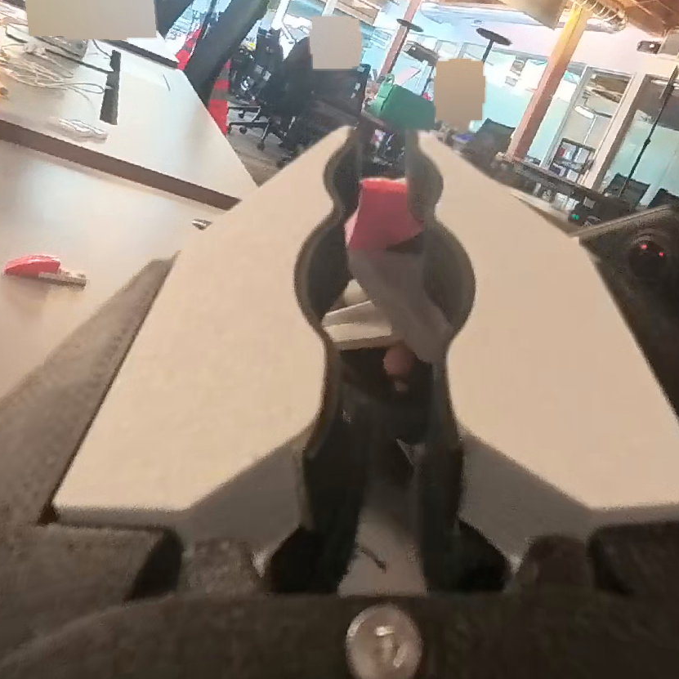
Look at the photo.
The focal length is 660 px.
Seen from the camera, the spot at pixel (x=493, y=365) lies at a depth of 8.0 centimetres.
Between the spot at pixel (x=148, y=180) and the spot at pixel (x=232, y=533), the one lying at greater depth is the spot at pixel (x=148, y=180).
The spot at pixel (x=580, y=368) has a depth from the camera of 7.9 centimetres.
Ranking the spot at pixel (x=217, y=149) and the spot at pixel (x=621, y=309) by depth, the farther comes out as the spot at pixel (x=217, y=149).
